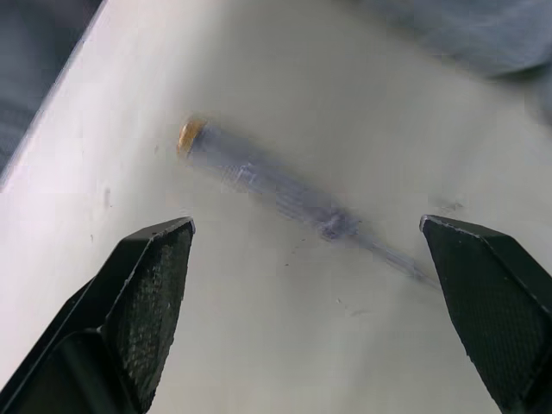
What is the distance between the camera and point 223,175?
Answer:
The camera is 13.6 cm from point 223,175.
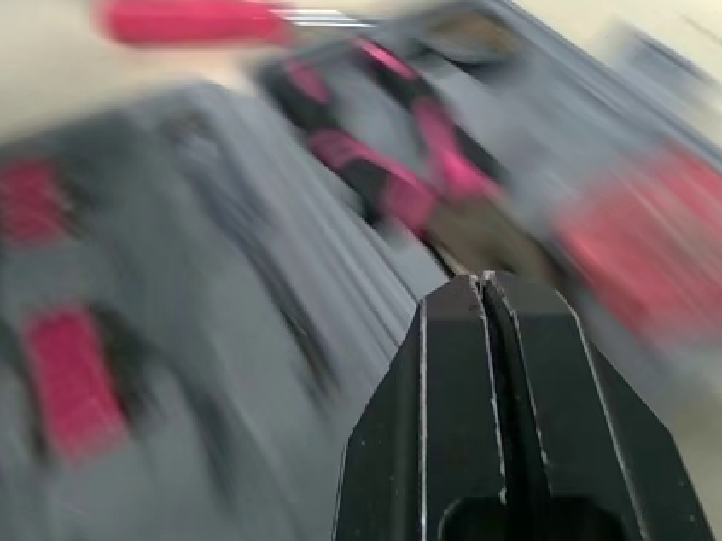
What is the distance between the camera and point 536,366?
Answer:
The camera is 6.7 cm from point 536,366.
